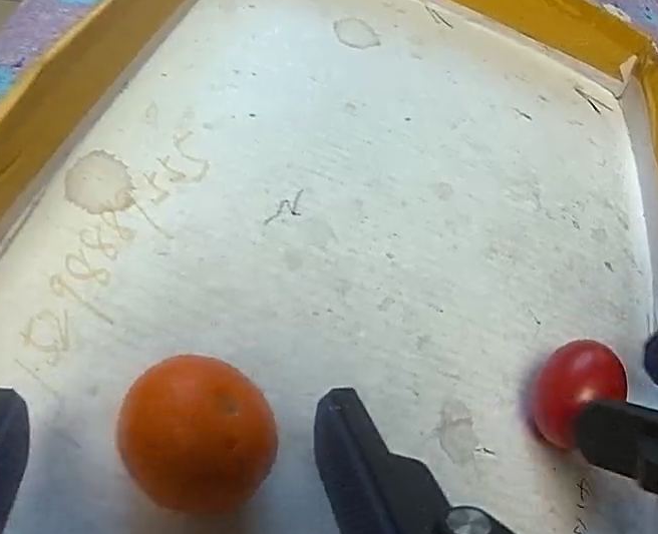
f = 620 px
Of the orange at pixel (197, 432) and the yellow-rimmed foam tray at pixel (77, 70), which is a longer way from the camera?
the yellow-rimmed foam tray
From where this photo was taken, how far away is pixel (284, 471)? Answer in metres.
0.146 metres
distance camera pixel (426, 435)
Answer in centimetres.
16.4 centimetres
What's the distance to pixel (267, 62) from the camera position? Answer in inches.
9.2 inches
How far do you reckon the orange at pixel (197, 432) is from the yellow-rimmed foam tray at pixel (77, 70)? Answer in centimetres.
11.3 centimetres
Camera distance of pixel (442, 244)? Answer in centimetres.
20.6 centimetres
